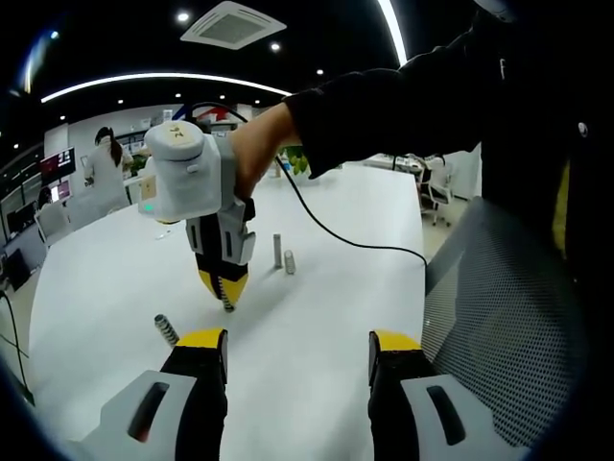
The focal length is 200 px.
The range from the camera to point (413, 169) is 2689 mm.
Comparing point (232, 192) and point (150, 173), the smaller distance from the camera belongs to point (150, 173).
Point (348, 379) has a depth from the camera of 161 mm.
